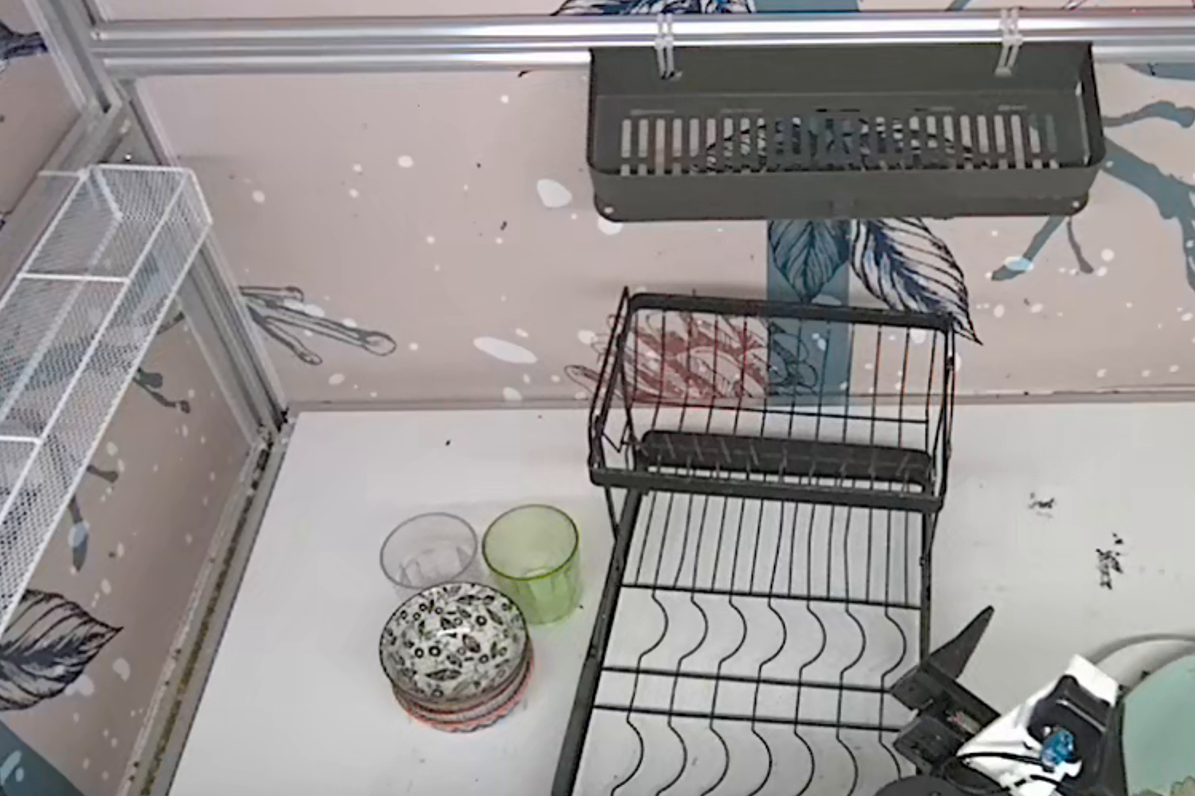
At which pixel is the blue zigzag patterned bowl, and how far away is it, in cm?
(493, 721), 95.0 cm
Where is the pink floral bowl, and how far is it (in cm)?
(466, 642), 99.1 cm
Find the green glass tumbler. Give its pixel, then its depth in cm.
(528, 546), 102.3 cm
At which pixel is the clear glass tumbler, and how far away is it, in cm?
(445, 549), 105.7 cm
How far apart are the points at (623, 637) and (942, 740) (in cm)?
44.1
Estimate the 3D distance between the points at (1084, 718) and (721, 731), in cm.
43.7
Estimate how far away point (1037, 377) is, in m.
1.250
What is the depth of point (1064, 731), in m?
0.584
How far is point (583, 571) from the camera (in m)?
1.038
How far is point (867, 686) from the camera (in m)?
0.992
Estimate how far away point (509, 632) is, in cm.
97.7
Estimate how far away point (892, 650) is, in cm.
101.2
